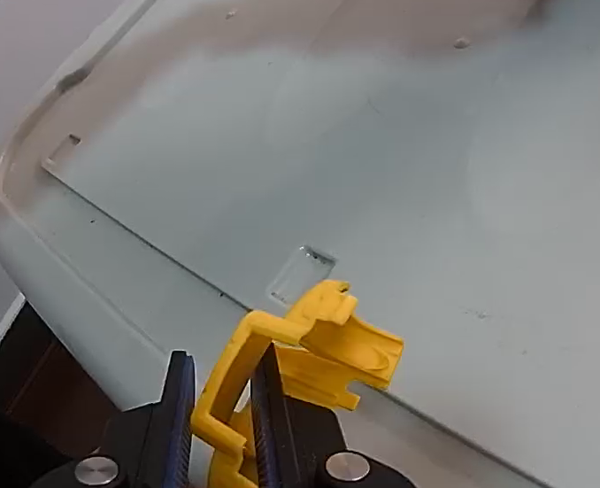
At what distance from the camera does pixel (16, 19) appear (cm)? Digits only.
57.7

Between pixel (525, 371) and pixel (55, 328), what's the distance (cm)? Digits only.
22.5

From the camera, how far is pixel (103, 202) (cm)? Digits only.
29.8

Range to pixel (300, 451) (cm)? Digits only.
8.6

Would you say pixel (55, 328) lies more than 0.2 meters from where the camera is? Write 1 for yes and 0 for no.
1

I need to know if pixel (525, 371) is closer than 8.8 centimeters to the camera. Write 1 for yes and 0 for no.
0

